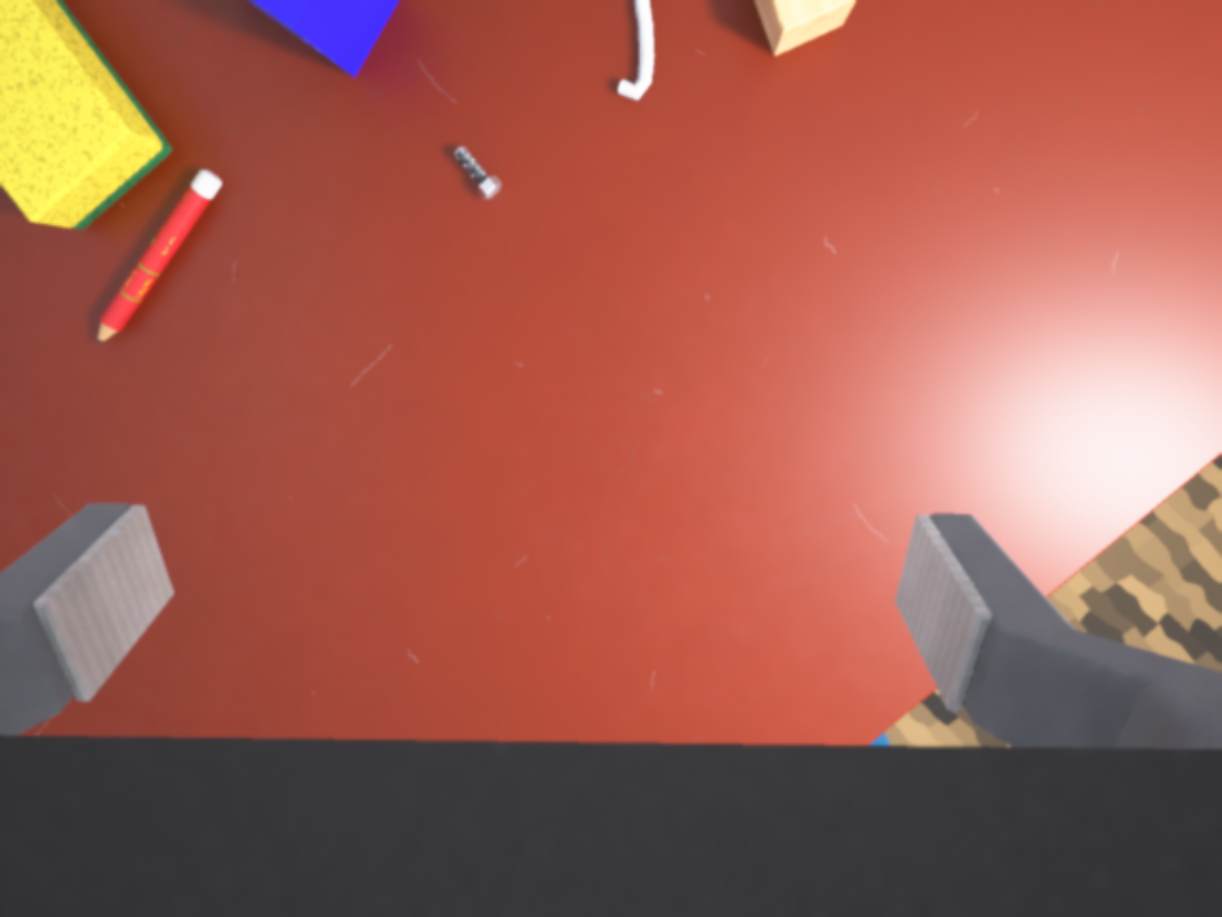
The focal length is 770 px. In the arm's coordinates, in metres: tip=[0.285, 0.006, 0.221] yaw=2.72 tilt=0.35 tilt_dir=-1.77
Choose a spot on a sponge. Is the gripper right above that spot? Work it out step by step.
Sponge: pixel (65, 119)
Going straight down, the gripper lands at: (633, 392)
Gap right in the image ≈ -0.246 m
Gap up in the image ≈ 0.116 m
Image right, in the arm's axes = (cos(yaw), sin(yaw)) = (cos(2.72), sin(2.72)) = (-0.912, 0.409)
Image up, in the arm's axes = (-sin(yaw), cos(yaw)) = (-0.409, -0.912)
Move = gap right × image right + gap up × image up = -0.246 × (-0.912, 0.409) + 0.116 × (-0.409, -0.912) = (0.177, -0.206) m
Target = tip + move = (0.285, 0.006) + (0.177, -0.206) = (0.462, -0.200) m
Length of the move = √(0.177² + (-0.206)²) = 0.272 m
Lined up (within 0.02 m)? 0.272 ≥ 0.02, so no
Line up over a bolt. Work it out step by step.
Bolt: pixel (478, 174)
Going straight down, the gripper lands at: (633, 392)
Gap right in the image ≈ -0.071 m
Gap up in the image ≈ 0.097 m
Image right, in the arm's axes = (cos(yaw), sin(yaw)) = (cos(2.72), sin(2.72)) = (-0.912, 0.409)
Image up, in the arm's axes = (-sin(yaw), cos(yaw)) = (-0.409, -0.912)
Move = gap right × image right + gap up × image up = -0.071 × (-0.912, 0.409) + 0.097 × (-0.409, -0.912) = (0.025, -0.118) m
Target = tip + move = (0.285, 0.006) + (0.025, -0.118) = (0.310, -0.112) m
Length of the move = √(0.025² + (-0.118)²) = 0.121 m
Lined up before moving (within 0.02 m)? 0.121 ≥ 0.02, so no
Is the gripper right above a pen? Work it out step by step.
Pen: pixel (159, 253)
Going straight down, the gripper lands at: (633, 392)
Gap right in the image ≈ -0.223 m
Gap up in the image ≈ 0.061 m
Image right, in the arm's axes = (cos(yaw), sin(yaw)) = (cos(2.72), sin(2.72)) = (-0.912, 0.409)
Image up, in the arm's axes = (-sin(yaw), cos(yaw)) = (-0.409, -0.912)
Move = gap right × image right + gap up × image up = -0.223 × (-0.912, 0.409) + 0.061 × (-0.409, -0.912) = (0.178, -0.147) m
Target = tip + move = (0.285, 0.006) + (0.178, -0.147) = (0.463, -0.141) m
Length of the move = √(0.178² + (-0.147)²) = 0.231 m
Lined up (within 0.02 m)? 0.231 ≥ 0.02, so no
